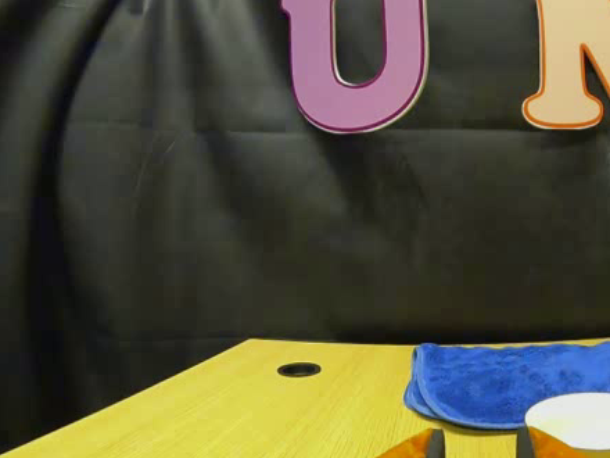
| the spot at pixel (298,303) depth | 653 millimeters. |
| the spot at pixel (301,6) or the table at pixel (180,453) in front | The table at pixel (180,453). |
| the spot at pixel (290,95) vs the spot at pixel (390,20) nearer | The spot at pixel (390,20). |
